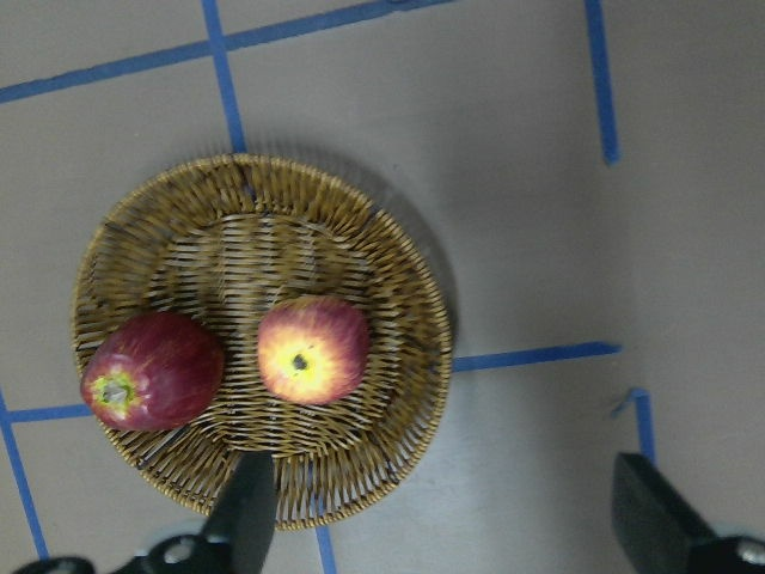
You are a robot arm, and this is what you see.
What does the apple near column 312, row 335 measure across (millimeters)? It's about 64 mm across.
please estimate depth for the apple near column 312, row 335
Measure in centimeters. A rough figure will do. Approximately 32 cm.
